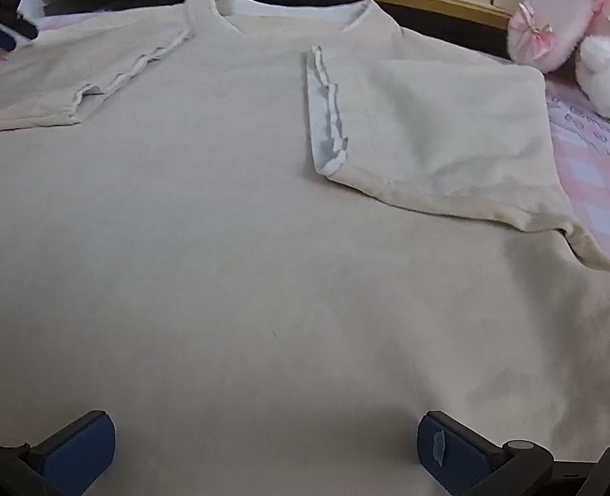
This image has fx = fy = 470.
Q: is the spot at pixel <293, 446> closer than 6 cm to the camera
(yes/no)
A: no
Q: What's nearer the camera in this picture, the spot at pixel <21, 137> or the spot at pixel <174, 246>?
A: spot at pixel <174, 246>
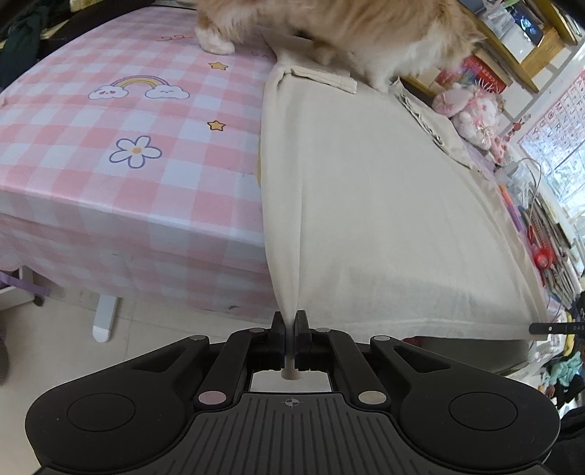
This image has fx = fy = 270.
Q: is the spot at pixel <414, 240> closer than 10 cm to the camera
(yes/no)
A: no
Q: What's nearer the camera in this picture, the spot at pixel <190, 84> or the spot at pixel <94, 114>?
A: spot at pixel <94, 114>
